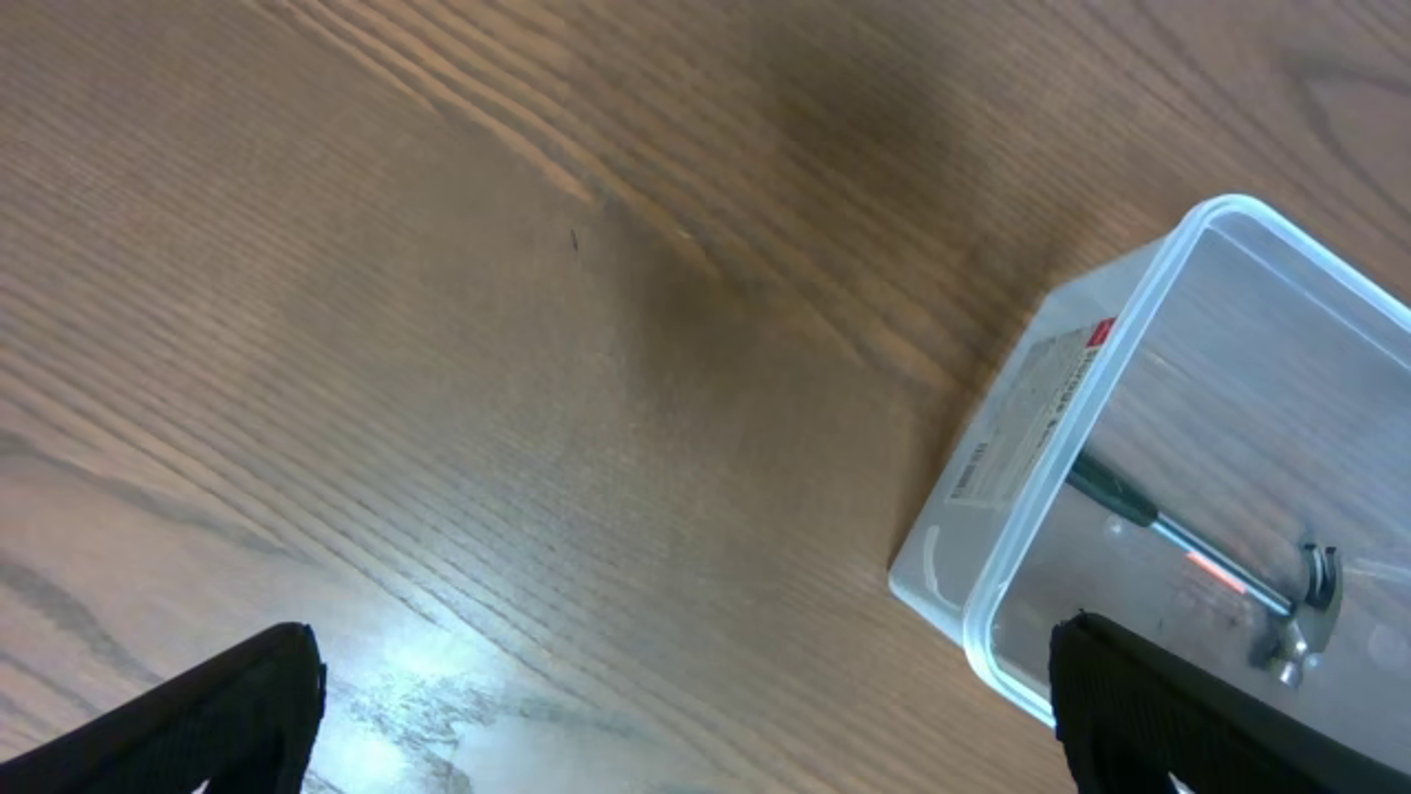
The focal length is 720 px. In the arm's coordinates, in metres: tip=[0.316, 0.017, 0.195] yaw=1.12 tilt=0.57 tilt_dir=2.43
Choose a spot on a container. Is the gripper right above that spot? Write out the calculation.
Container: at (1207, 365)
Going straight down, the gripper lands at: (625, 523)
Gap right in the image ≈ 0.279 m
Gap up in the image ≈ 0.076 m
Image right, in the arm's axes = (cos(yaw), sin(yaw)) = (cos(1.12), sin(1.12)) = (0.436, 0.900)
Image up, in the arm's axes = (-sin(yaw), cos(yaw)) = (-0.900, 0.436)
Move = gap right × image right + gap up × image up = 0.279 × (0.436, 0.900) + 0.076 × (-0.900, 0.436) = (0.053, 0.284) m
Goal = tip + move = (0.316, 0.017) + (0.053, 0.284) = (0.369, 0.301) m
Distance to move = √(0.053² + 0.284²) = 0.289 m
Lined up (within 0.02 m)? 0.289 ≥ 0.02, so no
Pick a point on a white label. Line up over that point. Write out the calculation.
White label: at (1006, 453)
Going straight down, the gripper lands at: (625, 523)
Gap right in the image ≈ 0.135 m
Gap up in the image ≈ 0.031 m
Image right, in the arm's axes = (cos(yaw), sin(yaw)) = (cos(1.12), sin(1.12)) = (0.436, 0.900)
Image up, in the arm's axes = (-sin(yaw), cos(yaw)) = (-0.900, 0.436)
Move = gap right × image right + gap up × image up = 0.135 × (0.436, 0.900) + 0.031 × (-0.900, 0.436) = (0.031, 0.135) m
Goal = tip + move = (0.316, 0.017) + (0.031, 0.135) = (0.347, 0.152) m
Distance to move = √(0.031² + 0.135²) = 0.139 m
Already lined up (within 0.02 m)? 0.139 ≥ 0.02, so no
